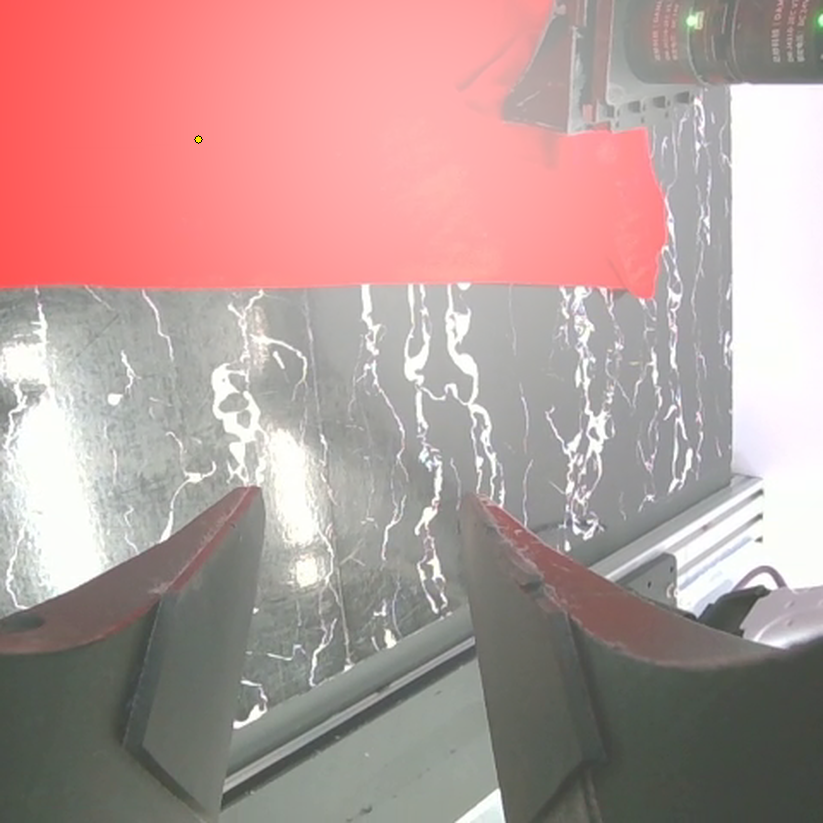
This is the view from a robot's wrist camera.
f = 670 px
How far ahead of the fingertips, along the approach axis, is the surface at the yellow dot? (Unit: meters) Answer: ~0.228 meters
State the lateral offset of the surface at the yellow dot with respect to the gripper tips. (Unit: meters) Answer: 0.082 meters left
